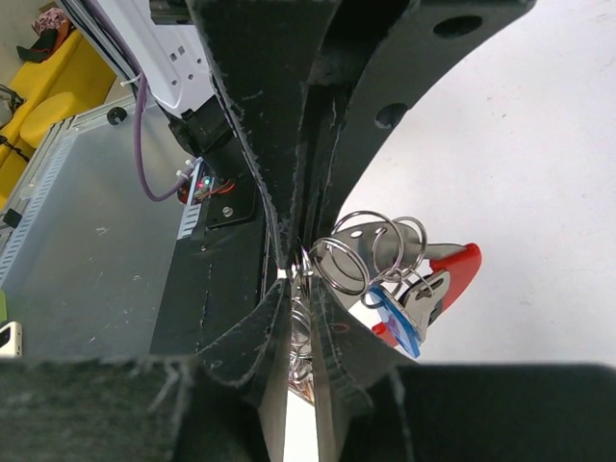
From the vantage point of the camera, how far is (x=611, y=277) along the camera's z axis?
0.331 meters

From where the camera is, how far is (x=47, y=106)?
230.3 centimetres

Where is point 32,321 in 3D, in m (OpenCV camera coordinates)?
(-0.385, 0.127, 0.569)

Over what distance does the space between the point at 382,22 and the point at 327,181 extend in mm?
53

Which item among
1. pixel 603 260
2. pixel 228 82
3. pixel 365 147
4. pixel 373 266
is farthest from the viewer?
pixel 603 260

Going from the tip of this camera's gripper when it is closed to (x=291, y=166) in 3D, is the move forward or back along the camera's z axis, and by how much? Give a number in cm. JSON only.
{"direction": "back", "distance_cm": 3.7}

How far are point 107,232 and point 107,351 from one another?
20.8 cm

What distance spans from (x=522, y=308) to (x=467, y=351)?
0.058 metres

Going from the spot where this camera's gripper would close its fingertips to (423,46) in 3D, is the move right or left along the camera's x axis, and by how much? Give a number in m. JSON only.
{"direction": "right", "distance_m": 0.024}

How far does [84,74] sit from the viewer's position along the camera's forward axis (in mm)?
2614

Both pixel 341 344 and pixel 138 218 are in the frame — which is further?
pixel 138 218

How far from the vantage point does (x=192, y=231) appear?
0.546 m

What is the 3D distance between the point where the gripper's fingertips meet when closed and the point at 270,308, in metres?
0.042

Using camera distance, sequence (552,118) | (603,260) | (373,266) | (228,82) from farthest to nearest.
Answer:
(552,118), (603,260), (373,266), (228,82)

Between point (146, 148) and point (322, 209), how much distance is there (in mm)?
666

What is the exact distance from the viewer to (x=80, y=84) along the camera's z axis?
2.576 meters

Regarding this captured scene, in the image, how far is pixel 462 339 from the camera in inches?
13.62

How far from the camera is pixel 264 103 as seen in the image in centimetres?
8.9

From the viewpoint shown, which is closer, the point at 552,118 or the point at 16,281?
the point at 552,118

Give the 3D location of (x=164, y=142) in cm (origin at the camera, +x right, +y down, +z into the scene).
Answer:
(-24.6, -15.0, 70.6)

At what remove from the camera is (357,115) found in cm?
10.0

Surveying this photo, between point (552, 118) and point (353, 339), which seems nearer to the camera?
point (353, 339)

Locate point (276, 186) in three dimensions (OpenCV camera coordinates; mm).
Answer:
(-9, -13, 119)

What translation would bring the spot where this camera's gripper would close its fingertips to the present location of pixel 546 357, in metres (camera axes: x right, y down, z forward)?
(0.185, 0.077, 0.166)

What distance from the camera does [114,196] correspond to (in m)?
0.671

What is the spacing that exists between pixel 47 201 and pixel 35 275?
0.581ft

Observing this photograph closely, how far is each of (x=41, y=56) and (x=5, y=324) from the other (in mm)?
2739
